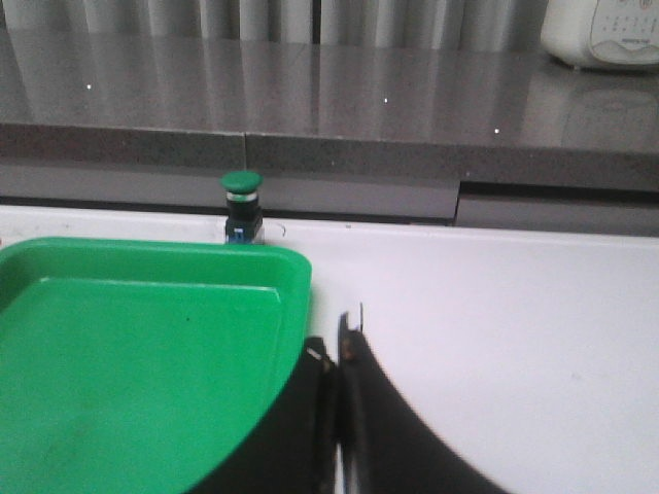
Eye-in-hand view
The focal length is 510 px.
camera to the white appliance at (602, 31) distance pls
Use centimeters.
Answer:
80.6 cm
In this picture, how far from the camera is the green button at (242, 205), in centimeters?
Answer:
45.9 cm
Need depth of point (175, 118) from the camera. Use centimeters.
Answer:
55.1 cm
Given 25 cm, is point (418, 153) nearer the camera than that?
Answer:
nope
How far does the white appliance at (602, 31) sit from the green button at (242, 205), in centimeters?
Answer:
68.4 cm
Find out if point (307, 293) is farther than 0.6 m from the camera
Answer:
nope
